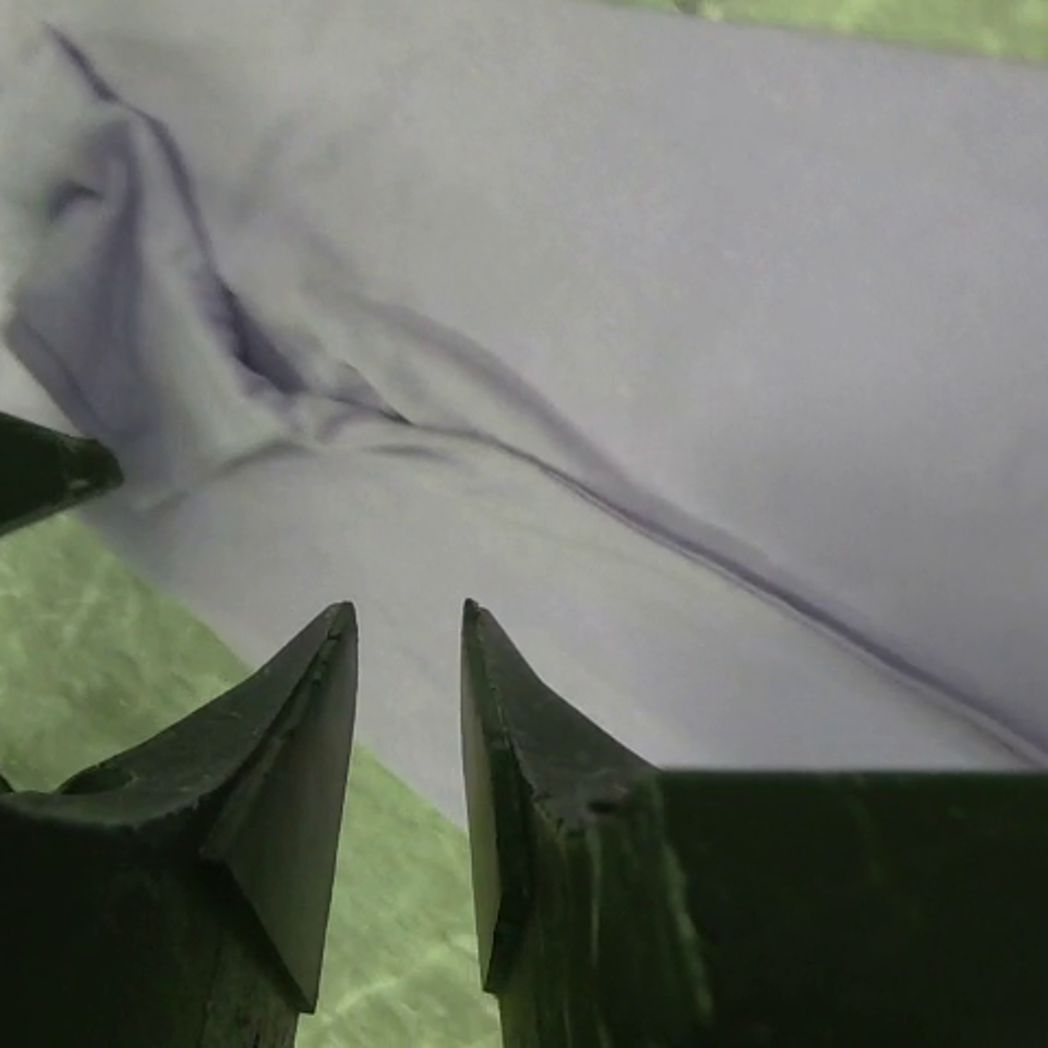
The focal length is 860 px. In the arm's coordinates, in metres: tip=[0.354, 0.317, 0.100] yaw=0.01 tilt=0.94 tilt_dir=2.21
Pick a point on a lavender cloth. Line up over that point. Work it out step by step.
Lavender cloth: pixel (677, 339)
Spot straight below the gripper: (622, 554)
Offset right in the image ≈ 0.013 m
Offset up in the image ≈ 0.051 m
Image right, in the arm's axes = (cos(yaw), sin(yaw)) = (cos(0.01), sin(0.01)) = (1.000, 0.010)
Image up, in the arm's axes = (-sin(yaw), cos(yaw)) = (-0.010, 1.000)
Move = offset right × image right + offset up × image up = 0.013 × (1.000, 0.010) + 0.051 × (-0.010, 1.000) = (0.012, 0.051) m
New position = tip + move = (0.354, 0.317) + (0.012, 0.051) = (0.366, 0.368) m
Length of the move = √(0.012² + 0.051²) = 0.052 m
Lined up before moving (within 0.02 m)? 0.052 ≥ 0.02, so no
